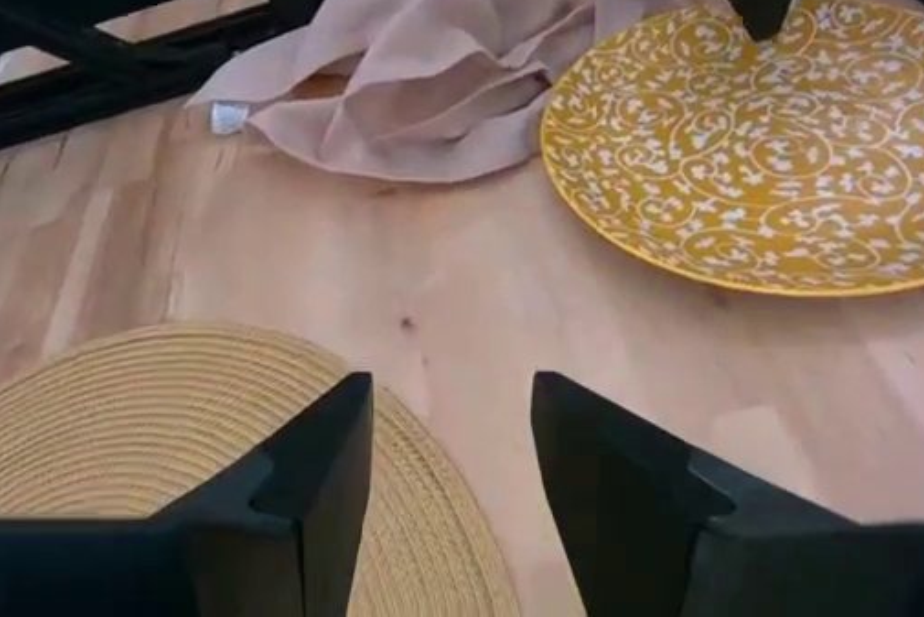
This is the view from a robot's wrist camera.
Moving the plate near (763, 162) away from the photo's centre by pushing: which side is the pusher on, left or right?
left
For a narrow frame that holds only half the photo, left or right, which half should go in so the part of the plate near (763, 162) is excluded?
left
